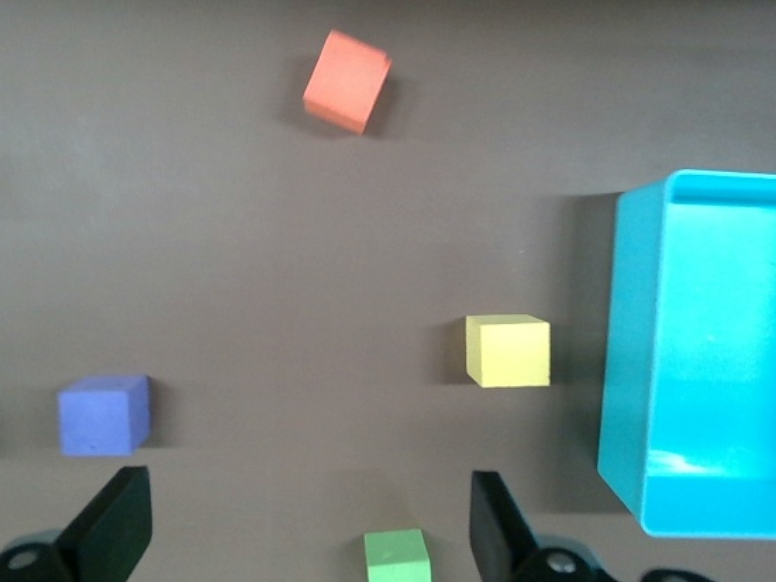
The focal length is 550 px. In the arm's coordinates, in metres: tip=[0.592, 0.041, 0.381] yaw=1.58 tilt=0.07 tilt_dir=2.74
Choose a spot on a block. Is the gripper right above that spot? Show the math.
Block: at (352, 69)
Spot straight below the gripper: (327, 322)
Offset right in the picture: about 0.027 m
Offset up in the picture: about 0.229 m
Picture right, in the arm's axes = (cos(yaw), sin(yaw)) = (cos(1.58), sin(1.58)) = (-0.009, 1.000)
Picture up, in the arm's axes = (-sin(yaw), cos(yaw)) = (-1.000, -0.009)
Move = offset right * picture right + offset up * picture up = 0.027 * (-0.009, 1.000) + 0.229 * (-1.000, -0.009) = (-0.229, 0.025) m
Target = tip + move = (0.592, 0.041) + (-0.229, 0.025) = (0.363, 0.066) m
Distance to move = sqrt((-0.229)^2 + 0.025^2) = 0.230 m
Lined up (within 0.02 m)? 0.230 >= 0.02, so no
